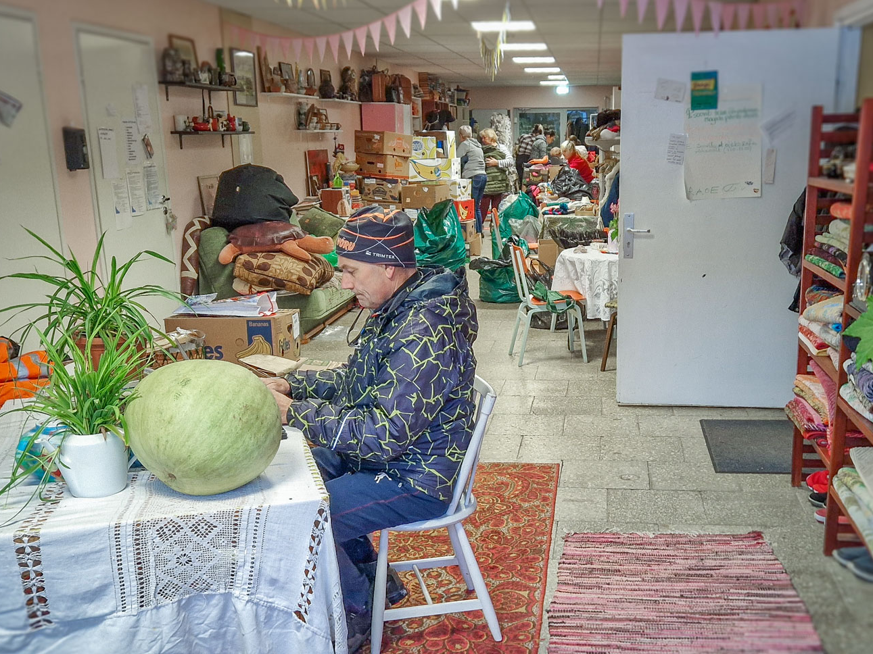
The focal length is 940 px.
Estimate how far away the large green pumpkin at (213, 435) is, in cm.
185.2
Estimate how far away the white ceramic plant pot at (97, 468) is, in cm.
192.5
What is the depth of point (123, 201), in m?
4.34
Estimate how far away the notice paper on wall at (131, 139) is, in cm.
451.6
